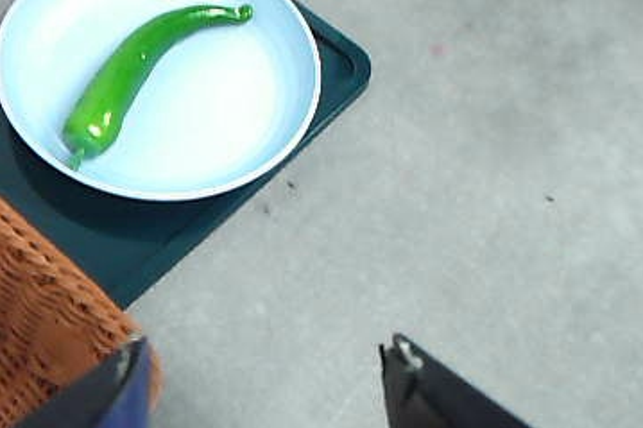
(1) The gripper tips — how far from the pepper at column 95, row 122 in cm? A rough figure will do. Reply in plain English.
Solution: Around 37 cm to the pepper at column 95, row 122.
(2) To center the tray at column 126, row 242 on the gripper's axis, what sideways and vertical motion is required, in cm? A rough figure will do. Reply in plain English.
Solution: Shift 8 cm left and 11 cm down.
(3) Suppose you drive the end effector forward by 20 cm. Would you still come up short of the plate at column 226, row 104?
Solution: yes
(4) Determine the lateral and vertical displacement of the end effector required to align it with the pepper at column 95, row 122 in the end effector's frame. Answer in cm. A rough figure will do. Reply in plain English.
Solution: Move 10 cm left and 5 cm down.
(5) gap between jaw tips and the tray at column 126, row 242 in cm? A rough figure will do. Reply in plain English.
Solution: 34 cm from the fingertips.
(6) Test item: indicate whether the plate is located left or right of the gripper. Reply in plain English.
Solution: Left, that's it.
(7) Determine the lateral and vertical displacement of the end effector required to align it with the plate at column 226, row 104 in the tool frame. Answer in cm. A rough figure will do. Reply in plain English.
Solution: Go 3 cm left and 5 cm down.
